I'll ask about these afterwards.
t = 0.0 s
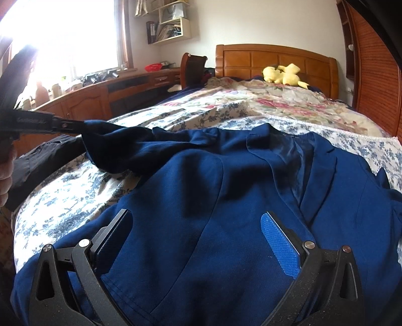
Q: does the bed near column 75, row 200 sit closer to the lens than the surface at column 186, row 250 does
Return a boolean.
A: false
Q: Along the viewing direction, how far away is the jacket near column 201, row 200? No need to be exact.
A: 183 mm or so.
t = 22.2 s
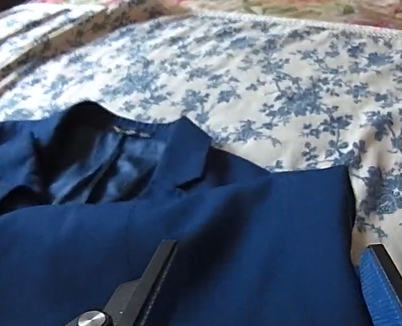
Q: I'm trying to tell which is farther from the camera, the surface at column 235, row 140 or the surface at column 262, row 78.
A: The more distant is the surface at column 262, row 78.
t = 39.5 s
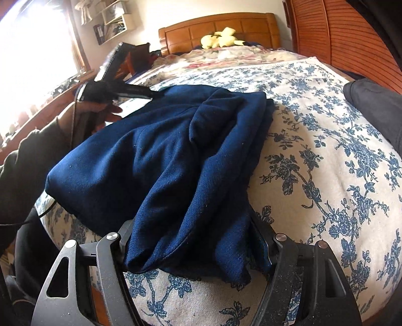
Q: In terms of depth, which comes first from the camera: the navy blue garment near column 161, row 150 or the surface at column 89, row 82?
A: It looks like the navy blue garment near column 161, row 150 is nearer.
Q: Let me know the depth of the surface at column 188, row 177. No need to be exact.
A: Its depth is about 101 mm.
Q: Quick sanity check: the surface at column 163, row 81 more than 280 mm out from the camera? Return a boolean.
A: true
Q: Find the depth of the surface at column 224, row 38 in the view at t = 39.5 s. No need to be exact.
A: About 1189 mm.
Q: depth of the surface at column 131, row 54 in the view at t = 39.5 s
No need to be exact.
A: 1060 mm, roughly.
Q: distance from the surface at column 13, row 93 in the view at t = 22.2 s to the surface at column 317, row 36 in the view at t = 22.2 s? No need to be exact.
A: They're about 515 mm apart.
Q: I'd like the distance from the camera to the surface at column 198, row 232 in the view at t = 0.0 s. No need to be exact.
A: About 141 mm from the camera.
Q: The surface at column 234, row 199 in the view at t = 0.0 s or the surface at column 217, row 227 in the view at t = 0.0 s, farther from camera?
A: I think the surface at column 234, row 199 in the view at t = 0.0 s.
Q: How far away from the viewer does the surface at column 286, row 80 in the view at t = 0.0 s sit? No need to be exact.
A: Close to 1104 mm.
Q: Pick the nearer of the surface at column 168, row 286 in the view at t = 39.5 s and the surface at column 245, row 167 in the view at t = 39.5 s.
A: The surface at column 168, row 286 in the view at t = 39.5 s, by the look of it.
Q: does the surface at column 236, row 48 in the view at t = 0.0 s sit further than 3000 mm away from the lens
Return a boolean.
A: false
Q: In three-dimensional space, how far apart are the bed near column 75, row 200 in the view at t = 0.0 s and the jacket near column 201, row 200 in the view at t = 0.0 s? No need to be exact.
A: It's about 218 mm.
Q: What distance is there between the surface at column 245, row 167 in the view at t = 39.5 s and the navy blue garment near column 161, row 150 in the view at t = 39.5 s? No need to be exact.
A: roughly 73 mm
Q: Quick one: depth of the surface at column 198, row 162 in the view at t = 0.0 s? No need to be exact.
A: Depth: 223 mm.
